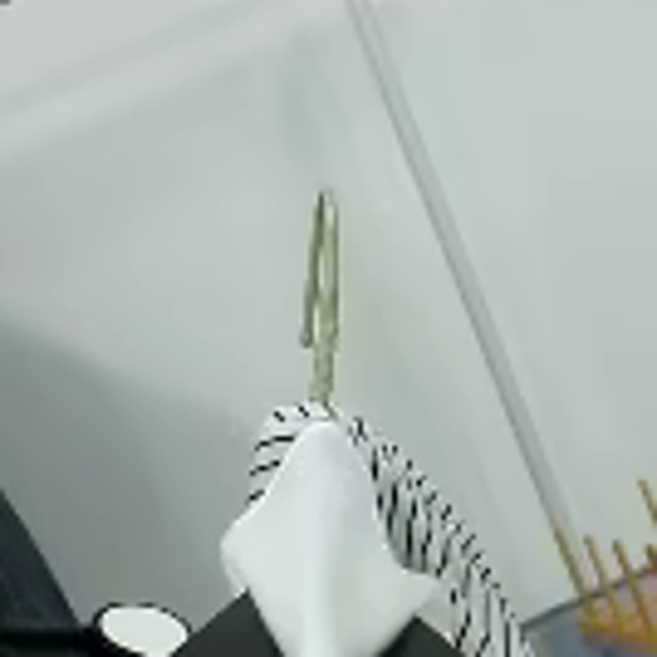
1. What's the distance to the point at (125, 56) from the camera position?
116.5cm
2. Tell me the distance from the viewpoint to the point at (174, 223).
119.5cm
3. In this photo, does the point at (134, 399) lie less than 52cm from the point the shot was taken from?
no
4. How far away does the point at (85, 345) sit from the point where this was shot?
120.4cm
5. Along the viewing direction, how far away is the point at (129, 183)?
118.6cm
